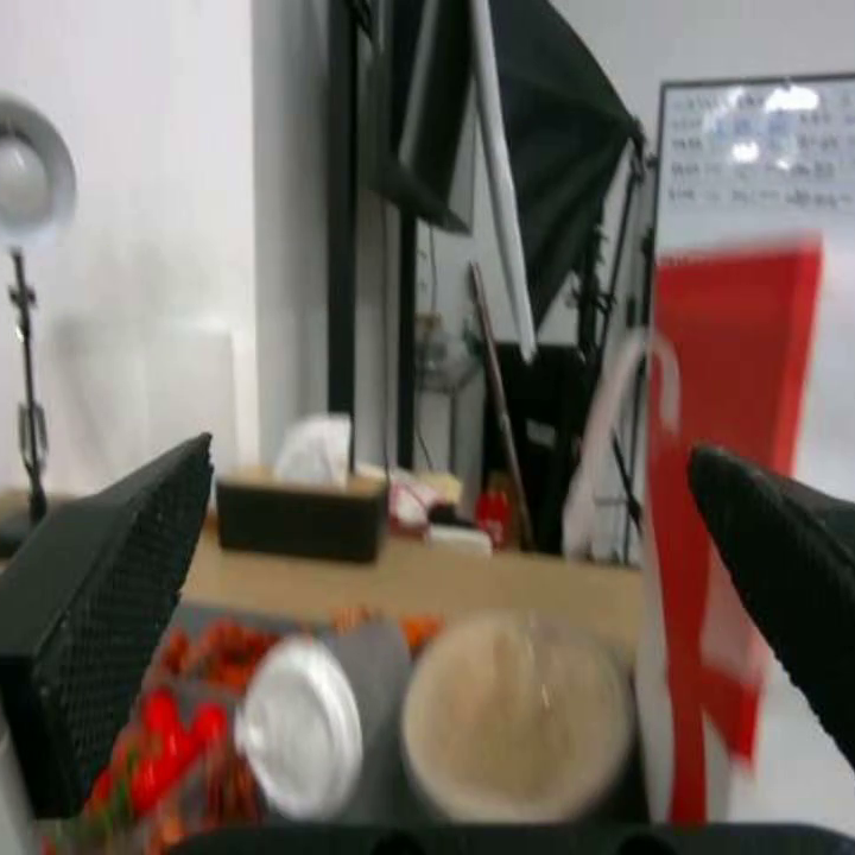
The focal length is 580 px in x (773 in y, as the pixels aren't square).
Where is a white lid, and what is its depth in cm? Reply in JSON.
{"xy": [297, 722], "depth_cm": 39.3}
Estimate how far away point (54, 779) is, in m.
0.072
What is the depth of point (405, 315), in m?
1.422
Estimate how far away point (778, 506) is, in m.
0.093
